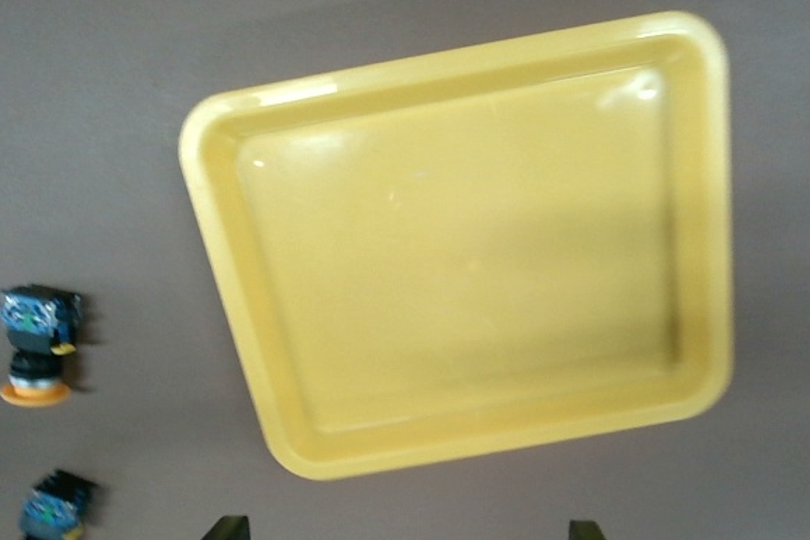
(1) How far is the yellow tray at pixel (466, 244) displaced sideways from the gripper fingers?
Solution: 24 millimeters right
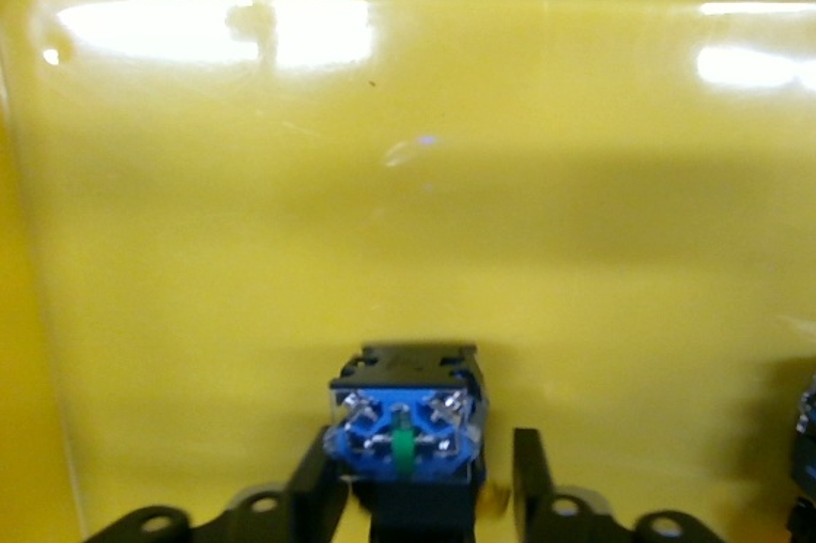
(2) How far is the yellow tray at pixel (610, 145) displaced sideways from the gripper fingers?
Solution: 48 millimeters right
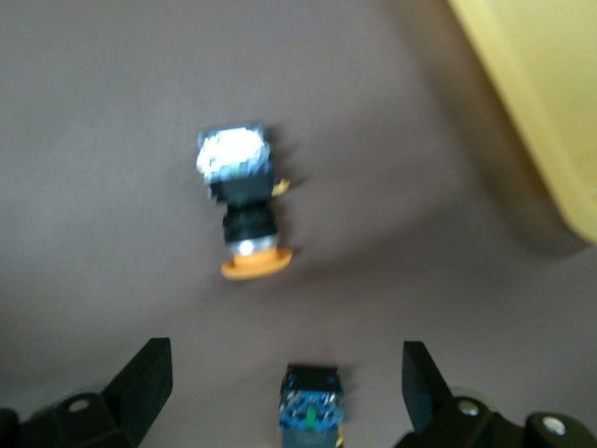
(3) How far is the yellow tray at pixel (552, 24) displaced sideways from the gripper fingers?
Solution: 145 millimeters right
